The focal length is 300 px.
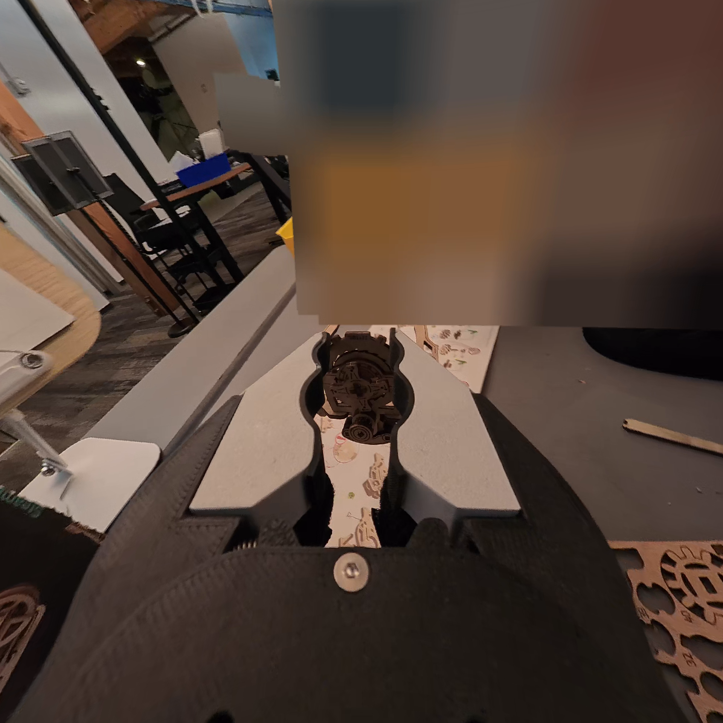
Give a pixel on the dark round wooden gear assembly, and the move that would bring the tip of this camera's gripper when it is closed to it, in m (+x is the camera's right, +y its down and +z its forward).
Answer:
[358,391], offset (-0.001, 0.029, -0.004)

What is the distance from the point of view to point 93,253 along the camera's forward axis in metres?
3.929

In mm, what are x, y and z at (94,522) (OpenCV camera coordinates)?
(-233, 140, 264)

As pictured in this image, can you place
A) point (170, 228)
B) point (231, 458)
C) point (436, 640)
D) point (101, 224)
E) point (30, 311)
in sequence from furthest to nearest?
1. point (101, 224)
2. point (170, 228)
3. point (30, 311)
4. point (231, 458)
5. point (436, 640)

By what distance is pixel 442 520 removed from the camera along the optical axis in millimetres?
64

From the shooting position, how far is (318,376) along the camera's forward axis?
0.105 metres

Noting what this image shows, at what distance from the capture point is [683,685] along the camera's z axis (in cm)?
11.8

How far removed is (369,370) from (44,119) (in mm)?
5766

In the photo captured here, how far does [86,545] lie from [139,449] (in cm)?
14.6

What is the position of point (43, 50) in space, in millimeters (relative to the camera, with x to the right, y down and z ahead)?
(-3773, -3697, 3603)

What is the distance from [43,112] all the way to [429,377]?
5.841m

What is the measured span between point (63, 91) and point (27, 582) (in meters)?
6.075

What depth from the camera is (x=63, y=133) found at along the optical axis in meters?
1.569

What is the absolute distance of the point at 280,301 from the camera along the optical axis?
0.503 m

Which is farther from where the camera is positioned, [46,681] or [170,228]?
[170,228]

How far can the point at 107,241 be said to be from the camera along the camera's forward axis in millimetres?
2273

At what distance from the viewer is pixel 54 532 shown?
17.8 cm

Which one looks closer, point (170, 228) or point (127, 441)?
point (127, 441)
